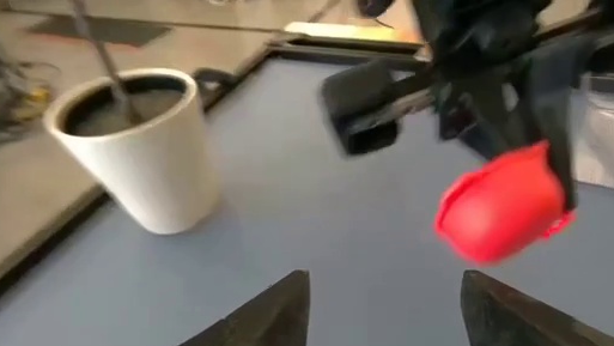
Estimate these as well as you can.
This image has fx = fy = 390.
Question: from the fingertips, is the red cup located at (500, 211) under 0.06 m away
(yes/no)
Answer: no

